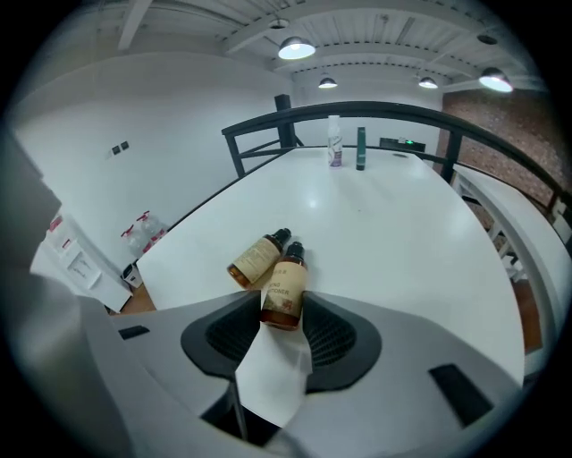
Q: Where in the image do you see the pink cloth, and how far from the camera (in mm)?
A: This photo doesn't show any pink cloth.
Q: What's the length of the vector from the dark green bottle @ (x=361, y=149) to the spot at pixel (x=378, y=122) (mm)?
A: roughly 5609 millimetres
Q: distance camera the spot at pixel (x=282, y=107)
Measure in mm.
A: I'd estimate 1440 millimetres.
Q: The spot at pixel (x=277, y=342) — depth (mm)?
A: I'd say 89 millimetres.
